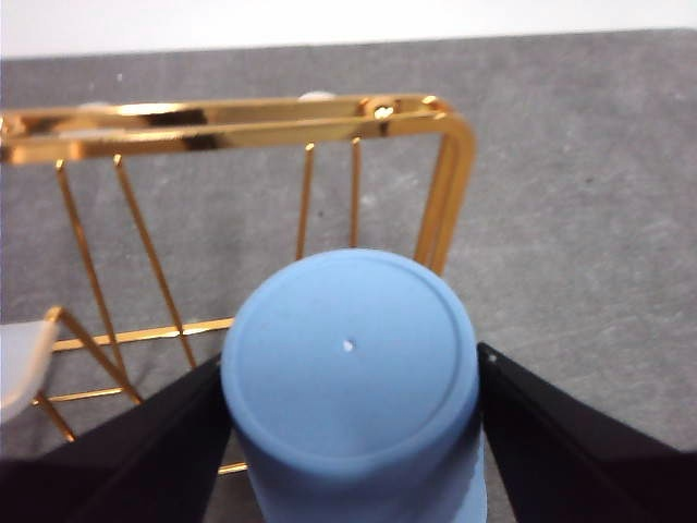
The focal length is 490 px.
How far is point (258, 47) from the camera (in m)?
0.540
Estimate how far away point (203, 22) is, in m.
0.510
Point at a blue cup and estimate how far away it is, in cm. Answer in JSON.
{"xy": [350, 364], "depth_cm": 10.0}
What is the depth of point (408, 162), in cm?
41.6
